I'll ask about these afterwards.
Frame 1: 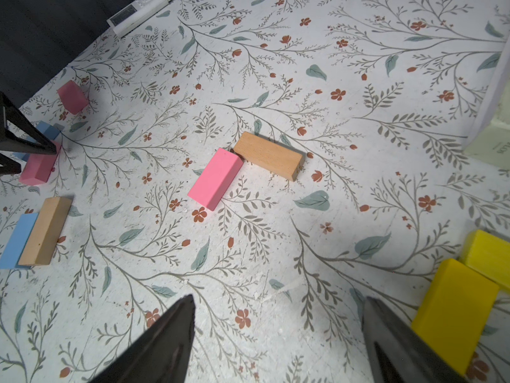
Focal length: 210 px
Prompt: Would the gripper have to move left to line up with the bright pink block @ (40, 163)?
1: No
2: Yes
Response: 2

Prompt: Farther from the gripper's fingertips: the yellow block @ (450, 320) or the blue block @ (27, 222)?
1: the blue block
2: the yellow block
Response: 1

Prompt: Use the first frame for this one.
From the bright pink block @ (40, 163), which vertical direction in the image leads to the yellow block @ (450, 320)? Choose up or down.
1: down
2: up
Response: 1

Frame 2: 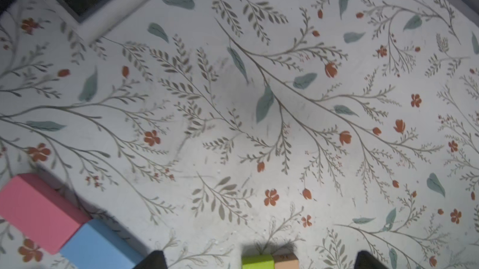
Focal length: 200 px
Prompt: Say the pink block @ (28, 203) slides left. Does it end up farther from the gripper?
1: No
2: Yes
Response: 2

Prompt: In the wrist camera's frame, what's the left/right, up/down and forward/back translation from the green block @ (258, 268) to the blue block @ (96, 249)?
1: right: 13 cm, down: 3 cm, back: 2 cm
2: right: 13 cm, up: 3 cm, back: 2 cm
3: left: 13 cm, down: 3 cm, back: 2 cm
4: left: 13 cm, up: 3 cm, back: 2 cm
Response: 4

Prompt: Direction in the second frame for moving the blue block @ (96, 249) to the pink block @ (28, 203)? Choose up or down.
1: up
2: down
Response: 1

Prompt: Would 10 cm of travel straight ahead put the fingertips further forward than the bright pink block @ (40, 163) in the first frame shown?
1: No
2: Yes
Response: 1

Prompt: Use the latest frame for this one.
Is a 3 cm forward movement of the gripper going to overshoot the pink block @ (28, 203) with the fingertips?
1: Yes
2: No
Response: 2

